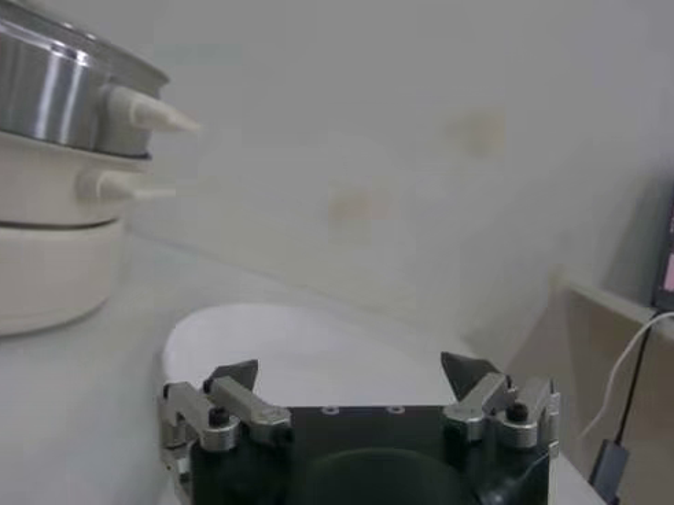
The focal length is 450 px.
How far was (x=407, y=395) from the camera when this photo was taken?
45.8 cm

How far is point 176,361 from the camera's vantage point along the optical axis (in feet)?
1.082

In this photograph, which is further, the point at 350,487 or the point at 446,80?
the point at 446,80

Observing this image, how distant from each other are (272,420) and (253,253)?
0.581 m

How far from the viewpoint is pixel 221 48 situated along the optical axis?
0.657 m

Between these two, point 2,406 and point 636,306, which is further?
point 636,306

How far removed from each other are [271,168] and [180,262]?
0.640ft

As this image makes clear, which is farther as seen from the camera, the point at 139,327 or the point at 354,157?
the point at 354,157

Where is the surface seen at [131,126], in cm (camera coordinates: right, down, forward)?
(-15.7, -9.6, 34.4)

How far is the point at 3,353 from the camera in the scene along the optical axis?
31.2 cm

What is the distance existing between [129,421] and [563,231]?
707mm

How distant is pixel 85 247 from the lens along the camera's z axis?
0.347 m

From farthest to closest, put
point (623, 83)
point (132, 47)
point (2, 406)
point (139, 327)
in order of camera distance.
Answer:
point (623, 83) → point (132, 47) → point (139, 327) → point (2, 406)

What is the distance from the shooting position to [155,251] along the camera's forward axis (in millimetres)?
641

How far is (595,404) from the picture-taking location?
2.693 feet

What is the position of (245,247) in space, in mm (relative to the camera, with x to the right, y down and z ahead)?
(-145, -7, 709)

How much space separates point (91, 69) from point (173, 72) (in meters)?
0.391

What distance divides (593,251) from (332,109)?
0.497 m

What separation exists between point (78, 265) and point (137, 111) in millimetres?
128

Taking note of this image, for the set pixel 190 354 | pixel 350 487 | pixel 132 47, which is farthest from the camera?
pixel 132 47

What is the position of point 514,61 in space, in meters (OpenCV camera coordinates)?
(0.269, -0.291, 0.692)

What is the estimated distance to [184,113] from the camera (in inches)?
26.32

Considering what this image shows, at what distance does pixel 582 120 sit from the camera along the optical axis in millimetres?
721
